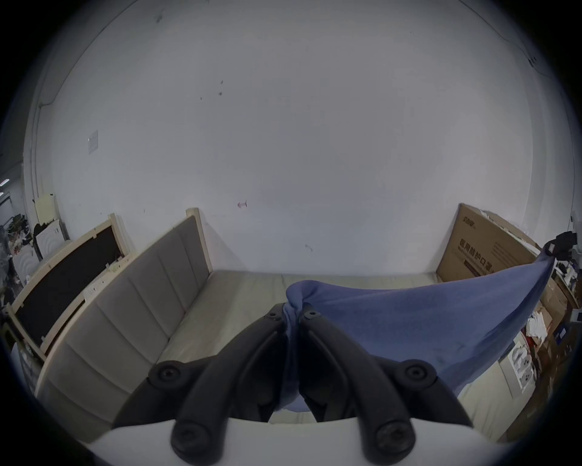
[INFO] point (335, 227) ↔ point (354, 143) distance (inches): 16.1
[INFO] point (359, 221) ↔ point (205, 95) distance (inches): 38.3
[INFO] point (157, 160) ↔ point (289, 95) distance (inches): 30.4
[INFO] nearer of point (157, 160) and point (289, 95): point (289, 95)
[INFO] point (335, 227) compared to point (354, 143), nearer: point (354, 143)
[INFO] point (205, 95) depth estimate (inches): 22.5
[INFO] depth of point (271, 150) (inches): 27.2
